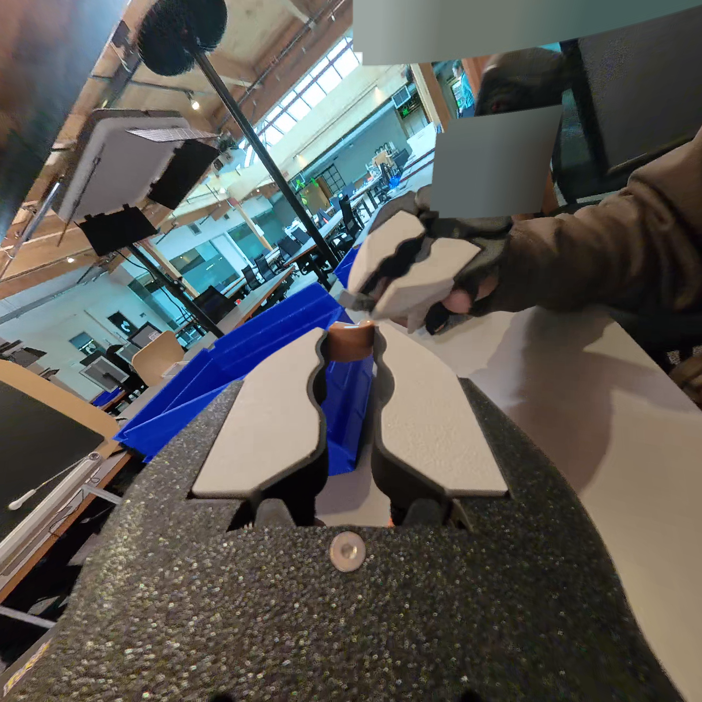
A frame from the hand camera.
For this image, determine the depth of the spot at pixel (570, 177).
Approximately 129.8 cm.
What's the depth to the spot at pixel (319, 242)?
Depth: 158.7 cm.
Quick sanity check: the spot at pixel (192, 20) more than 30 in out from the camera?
yes
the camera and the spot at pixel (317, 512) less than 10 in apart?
no
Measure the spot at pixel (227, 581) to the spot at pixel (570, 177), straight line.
178.4 cm
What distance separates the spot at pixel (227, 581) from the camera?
The spot at pixel (227, 581) sits about 4.6 cm away.
